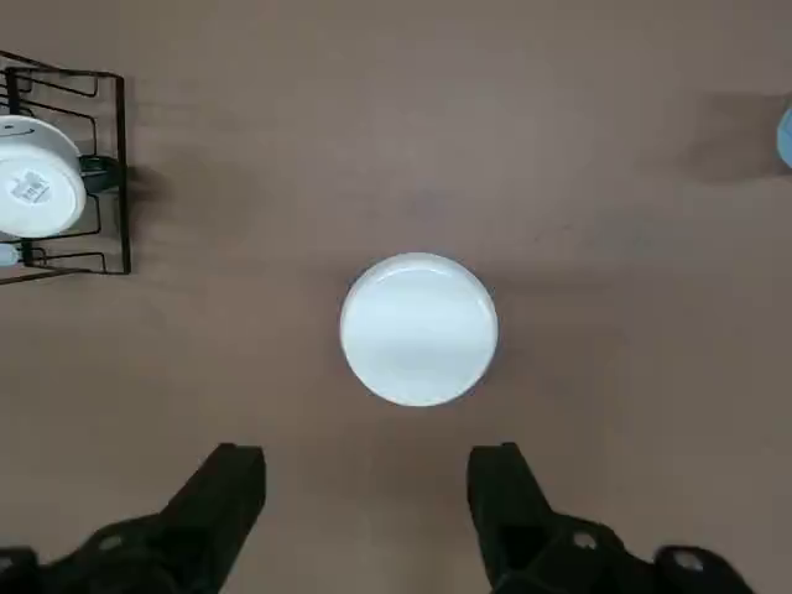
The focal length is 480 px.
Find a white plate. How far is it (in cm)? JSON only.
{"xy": [420, 328], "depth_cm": 52.8}
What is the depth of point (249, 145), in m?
0.536
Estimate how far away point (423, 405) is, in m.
0.547
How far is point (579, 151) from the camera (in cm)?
50.5
